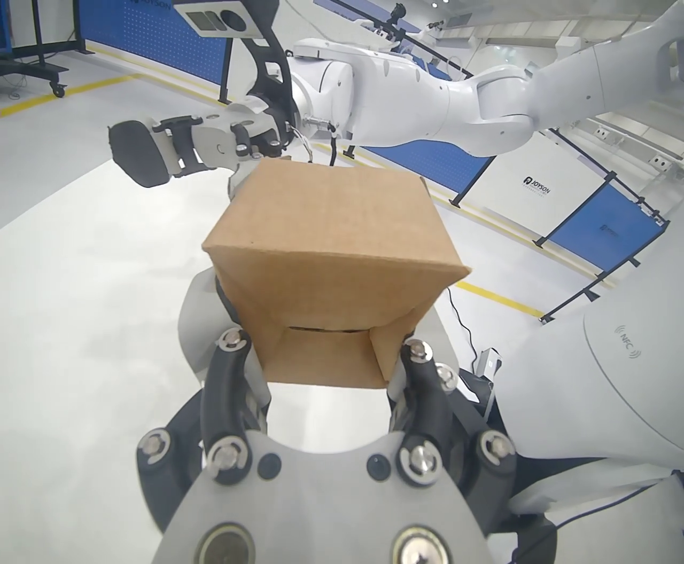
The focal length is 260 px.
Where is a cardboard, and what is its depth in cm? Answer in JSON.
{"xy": [331, 263], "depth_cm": 7.4}
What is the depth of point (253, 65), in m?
2.375
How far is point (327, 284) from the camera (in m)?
0.082
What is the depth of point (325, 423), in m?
0.308
